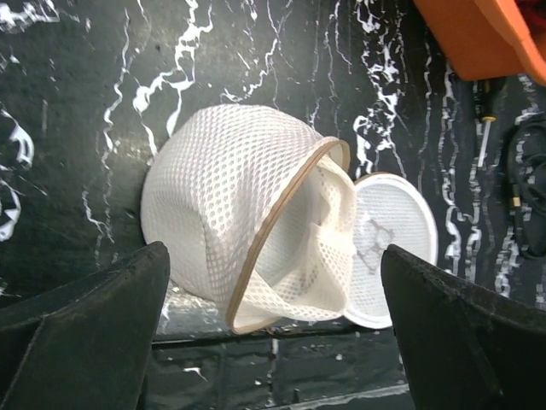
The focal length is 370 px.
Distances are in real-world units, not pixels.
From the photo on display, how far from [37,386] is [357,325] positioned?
353 mm

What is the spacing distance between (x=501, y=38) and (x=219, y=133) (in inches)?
12.60

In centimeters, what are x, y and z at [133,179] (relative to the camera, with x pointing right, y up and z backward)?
(-10.8, 1.9, -28.7)

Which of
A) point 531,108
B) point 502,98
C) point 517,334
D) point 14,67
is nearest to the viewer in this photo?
point 517,334

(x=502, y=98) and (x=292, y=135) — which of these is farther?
(x=502, y=98)

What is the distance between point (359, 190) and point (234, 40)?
188 millimetres

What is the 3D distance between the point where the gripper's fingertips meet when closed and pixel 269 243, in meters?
0.188

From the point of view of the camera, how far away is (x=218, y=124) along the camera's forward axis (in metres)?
0.238

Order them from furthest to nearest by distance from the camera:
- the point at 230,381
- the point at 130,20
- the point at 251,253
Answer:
the point at 230,381, the point at 130,20, the point at 251,253

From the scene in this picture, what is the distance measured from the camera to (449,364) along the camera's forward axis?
3.54 inches

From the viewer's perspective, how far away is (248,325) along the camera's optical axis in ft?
0.842

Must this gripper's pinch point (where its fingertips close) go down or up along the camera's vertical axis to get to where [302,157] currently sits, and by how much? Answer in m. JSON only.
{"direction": "up", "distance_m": 0.046}

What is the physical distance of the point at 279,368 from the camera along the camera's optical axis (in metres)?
0.341

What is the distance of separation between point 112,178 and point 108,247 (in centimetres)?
5.2

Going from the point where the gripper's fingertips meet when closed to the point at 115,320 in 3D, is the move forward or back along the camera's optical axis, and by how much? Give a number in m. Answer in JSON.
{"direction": "back", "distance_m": 0.047}

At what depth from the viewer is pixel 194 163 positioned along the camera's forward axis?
0.223 meters

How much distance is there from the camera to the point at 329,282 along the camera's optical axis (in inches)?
11.34

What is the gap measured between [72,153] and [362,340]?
12.66 inches

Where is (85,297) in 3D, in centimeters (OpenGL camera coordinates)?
(-4.5, -2.2, -8.9)

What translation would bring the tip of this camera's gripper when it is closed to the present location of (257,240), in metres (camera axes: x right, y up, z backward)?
(-0.009, 0.001, -0.041)

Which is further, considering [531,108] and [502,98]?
[531,108]

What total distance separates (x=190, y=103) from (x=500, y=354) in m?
0.287

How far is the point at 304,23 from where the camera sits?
35.9 cm

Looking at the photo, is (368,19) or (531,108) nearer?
(368,19)

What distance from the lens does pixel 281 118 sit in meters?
0.246

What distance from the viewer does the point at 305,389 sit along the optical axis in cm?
35.3

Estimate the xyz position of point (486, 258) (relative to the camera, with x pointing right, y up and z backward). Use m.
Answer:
(0.281, -0.070, -0.475)
